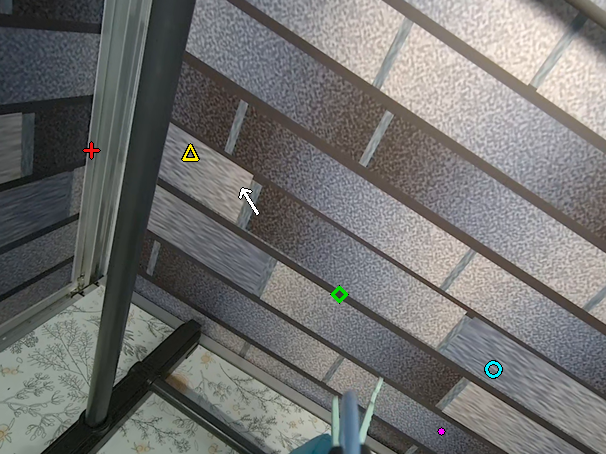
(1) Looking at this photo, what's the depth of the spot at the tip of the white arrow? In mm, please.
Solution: ~539mm
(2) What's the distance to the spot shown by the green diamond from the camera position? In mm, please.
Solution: ~550mm
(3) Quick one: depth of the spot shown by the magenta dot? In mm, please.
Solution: ~580mm
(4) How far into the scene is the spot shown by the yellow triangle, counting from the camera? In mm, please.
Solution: ~545mm
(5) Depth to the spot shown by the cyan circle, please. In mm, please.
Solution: ~509mm
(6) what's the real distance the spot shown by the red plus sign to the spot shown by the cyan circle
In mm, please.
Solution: ~669mm
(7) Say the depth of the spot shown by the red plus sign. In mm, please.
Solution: ~554mm
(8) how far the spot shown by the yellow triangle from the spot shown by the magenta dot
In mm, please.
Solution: ~595mm
